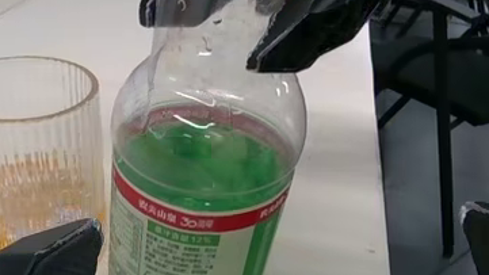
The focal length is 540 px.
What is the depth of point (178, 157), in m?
0.165
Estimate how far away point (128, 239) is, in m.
0.187
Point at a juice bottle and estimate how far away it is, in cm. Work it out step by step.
Position in the image: (207, 129)
Edge pixels: (115, 111), (305, 130)
Size in the image = √((305 − 115)² + (130 − 111)²) = 191 px
Actual size ≈ 6.2 cm
Distance = focal length × actual size ÷ size in the image = 540 × 6.2 ÷ 191 = 17.5 cm
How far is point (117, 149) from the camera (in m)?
0.176
